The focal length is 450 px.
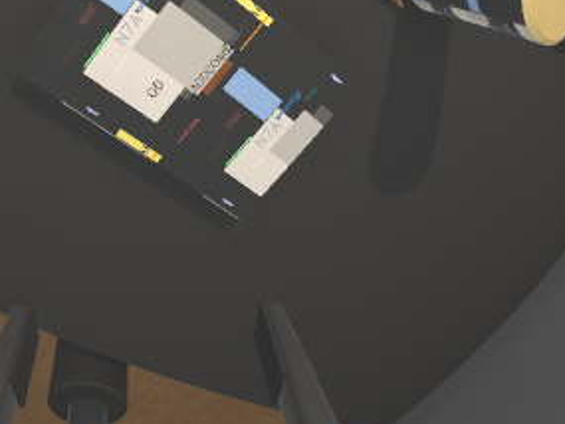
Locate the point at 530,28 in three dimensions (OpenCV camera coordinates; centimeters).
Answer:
(14.7, -9.6, 21.9)

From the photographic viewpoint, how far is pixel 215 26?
27.5 centimetres

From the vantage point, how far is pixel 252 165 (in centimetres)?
33.5

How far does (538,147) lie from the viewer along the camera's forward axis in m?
0.450

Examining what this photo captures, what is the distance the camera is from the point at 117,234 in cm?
35.4

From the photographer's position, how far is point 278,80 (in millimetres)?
307

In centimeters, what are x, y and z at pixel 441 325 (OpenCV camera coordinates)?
(20.8, 14.3, 55.1)

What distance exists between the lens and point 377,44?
1.105ft

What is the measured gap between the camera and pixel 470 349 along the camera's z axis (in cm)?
61.0

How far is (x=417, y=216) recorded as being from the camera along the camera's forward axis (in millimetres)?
439

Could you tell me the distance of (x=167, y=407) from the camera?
1767mm
